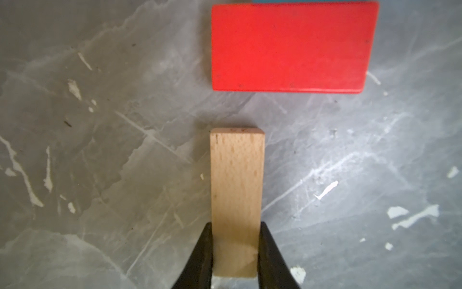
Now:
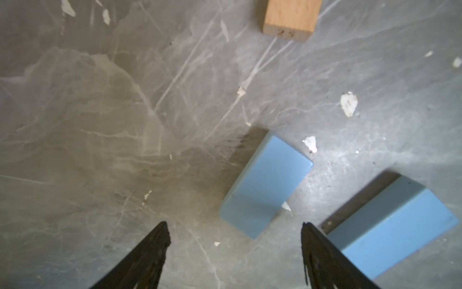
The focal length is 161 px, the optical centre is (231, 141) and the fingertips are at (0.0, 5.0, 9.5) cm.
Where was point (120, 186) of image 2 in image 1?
out of view
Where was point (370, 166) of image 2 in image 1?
out of view
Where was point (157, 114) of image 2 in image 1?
[129, 278]
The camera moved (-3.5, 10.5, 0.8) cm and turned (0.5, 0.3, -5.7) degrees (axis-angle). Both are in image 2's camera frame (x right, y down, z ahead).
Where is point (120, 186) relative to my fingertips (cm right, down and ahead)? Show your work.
Same point in image 1: out of view, so can't triangulate
Depth by eye ≈ 12.5 cm
Right of the camera ≈ -8.6 cm
Down from the camera ≈ 3.2 cm
Offset = (right, down, depth) - fingertips = (-8.6, 3.2, 12.5) - (0.0, 5.0, 9.5) = (-8.6, -1.8, 3.0) cm
Would the fingertips close on that exact spot? no
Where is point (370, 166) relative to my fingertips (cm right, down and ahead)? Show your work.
Same point in image 1: out of view, so can't triangulate
Depth by eye ≈ 10.1 cm
Right of the camera = (x - centre x) * depth / focal length = (370 - 231) * 10.1 / 161 = 8.7 cm
Down from the camera = (y - centre y) * depth / focal length = (166 - 141) * 10.1 / 161 = 1.6 cm
Offset = (right, down, depth) - fingertips = (8.7, 1.6, 10.1) - (0.0, 5.0, 9.5) = (8.7, -3.4, 0.6) cm
Would the fingertips close on that exact spot? no
